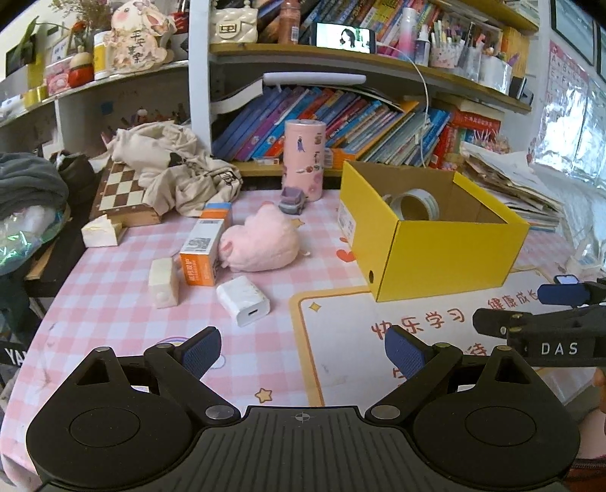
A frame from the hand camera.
Comparing closeness to the camera, which of these claims is accurate: the phone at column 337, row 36 is nearer or the white charger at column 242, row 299 is nearer?
A: the phone is nearer
B: the white charger is nearer
B
A rope from the camera is just long enough to reach the phone. Would it reach the white charger too?
A: no
B: yes
B
Of the phone and the white charger, how many sit further right in the photo than the white charger: one or none?
A: one
B: none
A
Plotting raw top-origin pixel (x, y) centers on a standard y-up chart, which point sits nearer the chart's top, the phone or the white charger?
A: the phone
B: the white charger
B
Would the left-right distance between the white charger and the phone start shrinking if the white charger rolled toward the right of the picture?
A: no
B: yes
B
